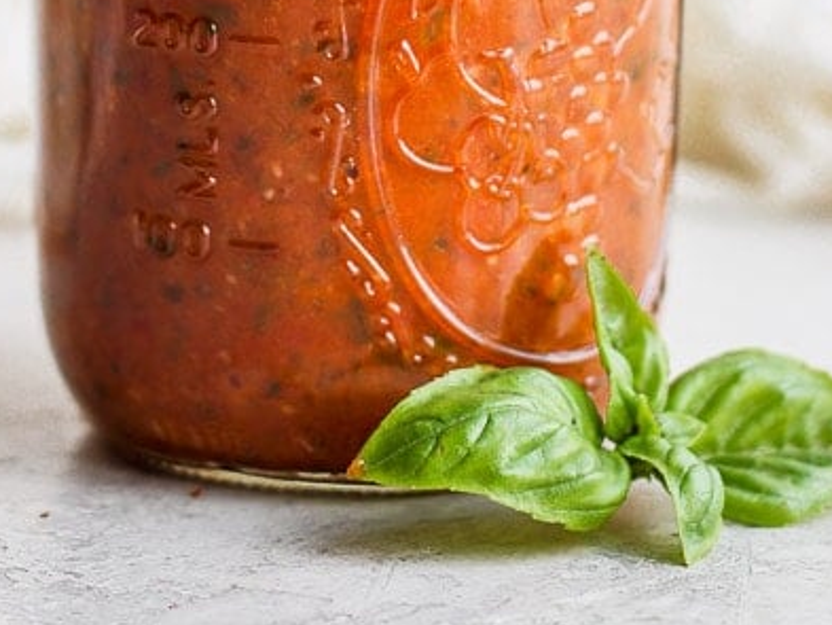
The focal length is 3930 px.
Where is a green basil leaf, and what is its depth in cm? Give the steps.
Position in the image: (502, 445)
Edges: (380, 424), (627, 465)
Apparent span = √((627 - 380)² + (465 - 424)²) = 250 px
True span ≈ 3.0 cm
Depth = focal length · true span / apparent span = 3930 · 3.0 / 250 = 47.2 cm
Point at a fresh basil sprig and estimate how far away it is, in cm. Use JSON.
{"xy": [642, 431], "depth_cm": 48.8}
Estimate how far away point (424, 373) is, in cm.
49.0
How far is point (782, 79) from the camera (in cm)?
62.5
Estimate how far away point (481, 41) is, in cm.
48.4
